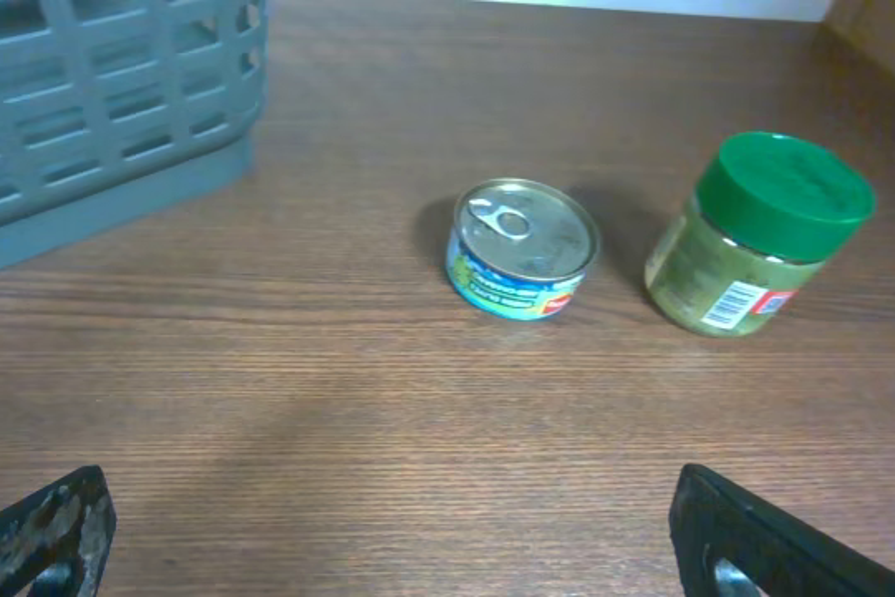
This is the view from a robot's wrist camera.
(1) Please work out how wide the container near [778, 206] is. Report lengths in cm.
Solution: approximately 6.4 cm
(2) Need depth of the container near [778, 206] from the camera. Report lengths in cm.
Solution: approximately 22.5 cm
